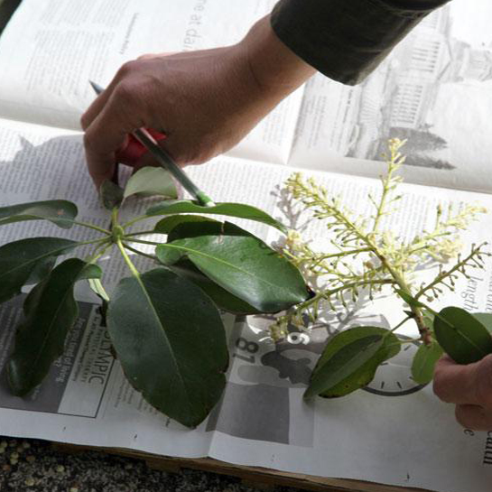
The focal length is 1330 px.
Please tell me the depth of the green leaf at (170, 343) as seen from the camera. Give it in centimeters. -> Approximately 74.8 centimeters
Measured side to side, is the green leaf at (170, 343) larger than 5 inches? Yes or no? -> No
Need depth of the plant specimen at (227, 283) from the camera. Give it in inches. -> Approximately 29.5 inches
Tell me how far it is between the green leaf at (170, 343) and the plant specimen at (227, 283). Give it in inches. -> Approximately 1.8 inches
